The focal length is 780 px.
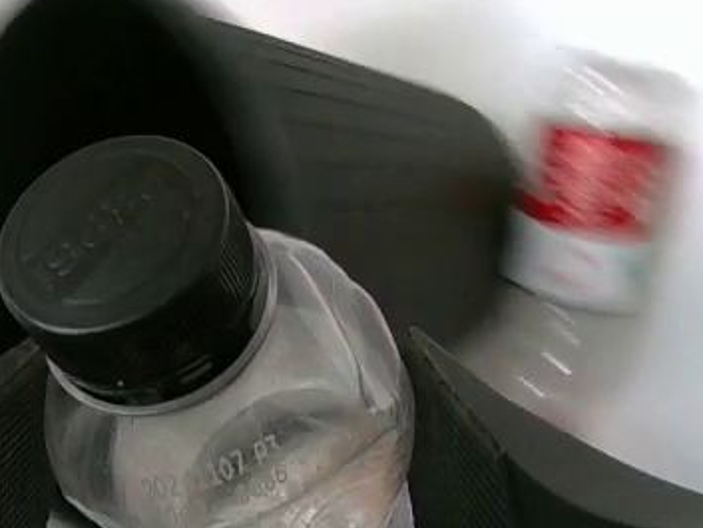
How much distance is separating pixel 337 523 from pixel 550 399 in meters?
0.391

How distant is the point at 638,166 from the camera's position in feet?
1.320

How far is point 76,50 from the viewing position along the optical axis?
1.174 feet

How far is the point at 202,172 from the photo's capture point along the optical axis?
107mm

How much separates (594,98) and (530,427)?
1.098ft

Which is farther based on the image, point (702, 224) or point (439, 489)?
point (702, 224)

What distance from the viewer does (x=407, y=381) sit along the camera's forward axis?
0.441 ft

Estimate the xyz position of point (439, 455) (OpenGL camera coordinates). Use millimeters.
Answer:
(12, -28, -115)

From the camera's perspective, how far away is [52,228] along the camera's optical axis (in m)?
0.105

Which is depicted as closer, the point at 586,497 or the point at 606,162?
the point at 586,497

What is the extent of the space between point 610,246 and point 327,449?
0.324 metres

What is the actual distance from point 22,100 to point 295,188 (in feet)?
0.645

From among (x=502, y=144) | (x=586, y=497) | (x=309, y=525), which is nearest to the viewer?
(x=586, y=497)

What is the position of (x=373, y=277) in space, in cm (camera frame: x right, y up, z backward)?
(0.8, -0.5, -29.3)

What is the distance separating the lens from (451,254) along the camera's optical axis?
368mm

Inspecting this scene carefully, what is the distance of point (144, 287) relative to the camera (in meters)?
0.095

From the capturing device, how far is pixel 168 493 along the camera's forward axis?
0.112m

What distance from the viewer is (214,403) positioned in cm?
10.9

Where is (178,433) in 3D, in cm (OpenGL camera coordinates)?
(-2.5, -2.4, -10.9)

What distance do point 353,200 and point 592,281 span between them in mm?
179

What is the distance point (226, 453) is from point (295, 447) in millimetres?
10

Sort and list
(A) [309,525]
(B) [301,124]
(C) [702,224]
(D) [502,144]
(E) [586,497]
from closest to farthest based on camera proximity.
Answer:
(E) [586,497] < (A) [309,525] < (B) [301,124] < (C) [702,224] < (D) [502,144]

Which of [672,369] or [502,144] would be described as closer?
[672,369]
